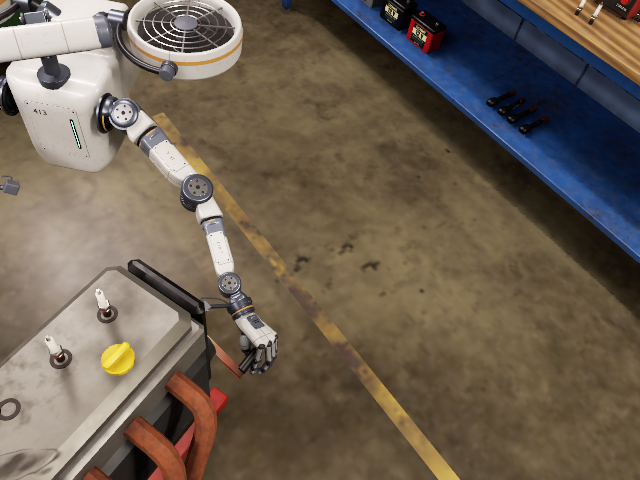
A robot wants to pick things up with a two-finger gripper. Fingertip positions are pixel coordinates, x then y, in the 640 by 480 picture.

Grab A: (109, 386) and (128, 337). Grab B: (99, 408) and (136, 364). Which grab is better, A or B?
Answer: A

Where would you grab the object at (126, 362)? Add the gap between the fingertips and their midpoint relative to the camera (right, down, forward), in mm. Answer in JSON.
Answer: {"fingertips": [[111, 353], [135, 372]], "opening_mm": 54, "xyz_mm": [-317, 198, 893]}

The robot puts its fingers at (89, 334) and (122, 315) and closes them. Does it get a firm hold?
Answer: No

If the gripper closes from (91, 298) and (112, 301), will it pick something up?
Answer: Yes

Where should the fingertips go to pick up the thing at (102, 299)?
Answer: [[86, 310], [119, 292]]

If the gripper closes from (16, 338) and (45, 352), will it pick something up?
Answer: No

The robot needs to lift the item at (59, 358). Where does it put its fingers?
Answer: [[42, 353], [63, 340]]

